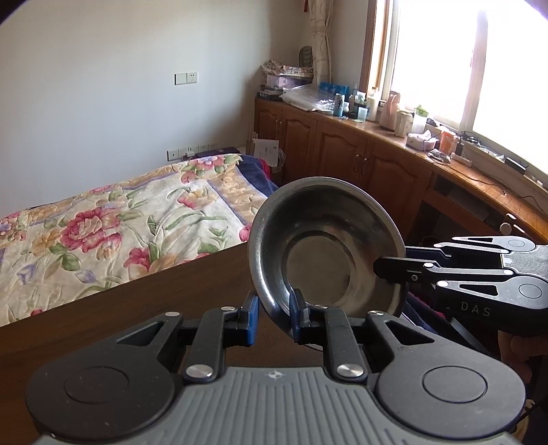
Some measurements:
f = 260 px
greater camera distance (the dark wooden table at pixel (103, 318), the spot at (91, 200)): the spot at (91, 200)
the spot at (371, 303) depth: 19cm
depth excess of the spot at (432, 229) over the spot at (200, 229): 40cm
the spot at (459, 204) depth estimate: 92cm
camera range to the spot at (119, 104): 134cm
